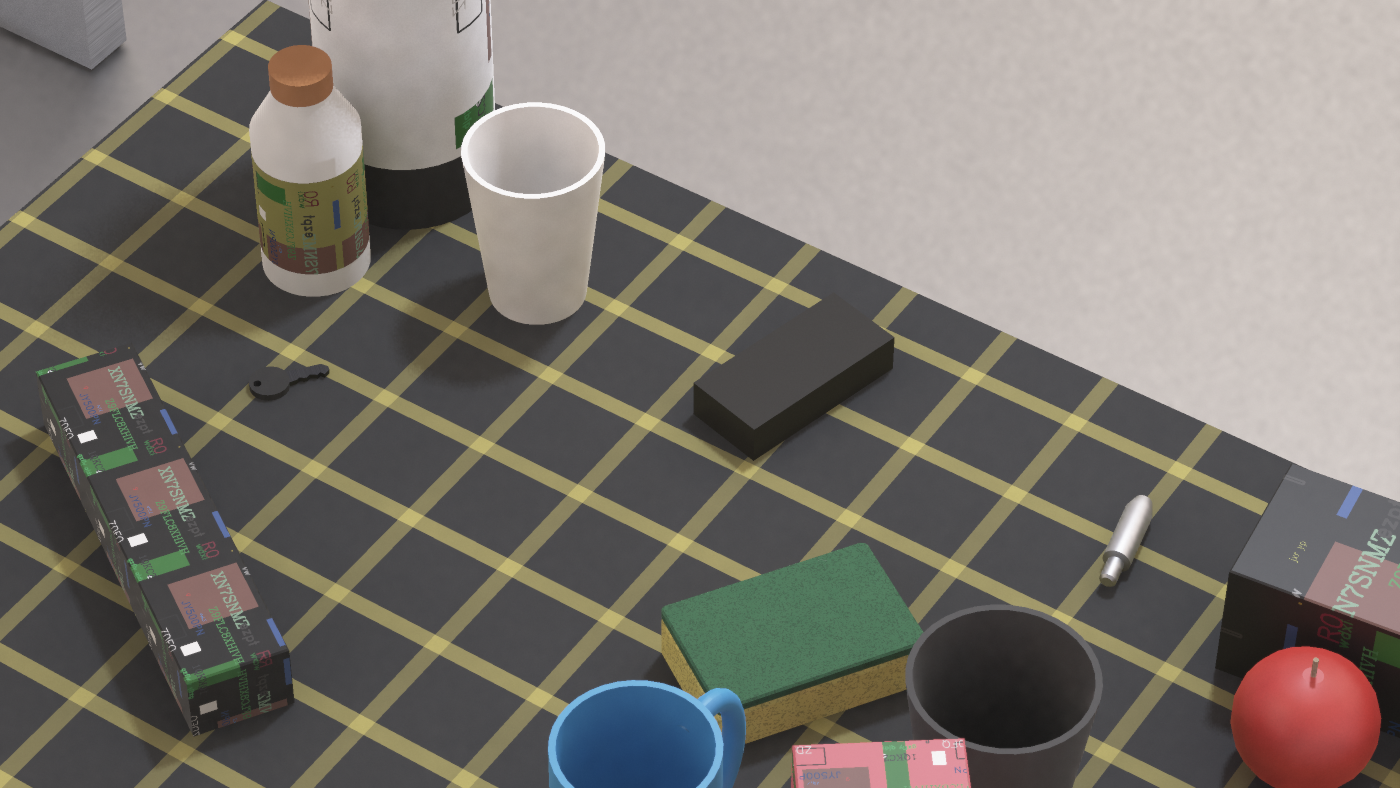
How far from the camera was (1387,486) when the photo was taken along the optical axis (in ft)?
8.917

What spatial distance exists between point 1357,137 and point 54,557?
140.1 cm

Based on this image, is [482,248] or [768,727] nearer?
[768,727]

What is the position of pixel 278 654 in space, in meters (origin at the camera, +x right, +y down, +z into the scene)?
(-0.184, 0.114, 1.751)

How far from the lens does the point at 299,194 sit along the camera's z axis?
1.914m

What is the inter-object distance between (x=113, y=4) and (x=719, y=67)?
1.498 ft

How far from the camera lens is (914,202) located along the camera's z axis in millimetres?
2917

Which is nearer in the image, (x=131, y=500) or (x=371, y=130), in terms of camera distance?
(x=131, y=500)

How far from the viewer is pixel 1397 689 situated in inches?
68.75

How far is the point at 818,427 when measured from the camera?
1.900 m

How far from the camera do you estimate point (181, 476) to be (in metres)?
1.825

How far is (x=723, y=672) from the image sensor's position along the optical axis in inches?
68.96

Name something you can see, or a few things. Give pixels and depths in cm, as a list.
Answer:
- key [281, 380]: 191.6 cm
- block [793, 376]: 189.5 cm

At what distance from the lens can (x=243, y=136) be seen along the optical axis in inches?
80.50

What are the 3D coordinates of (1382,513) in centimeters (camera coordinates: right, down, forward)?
(30.2, 5.3, 177.3)

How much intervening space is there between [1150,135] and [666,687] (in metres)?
1.414

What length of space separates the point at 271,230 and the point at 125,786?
320 mm

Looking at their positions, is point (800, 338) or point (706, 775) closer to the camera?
point (706, 775)
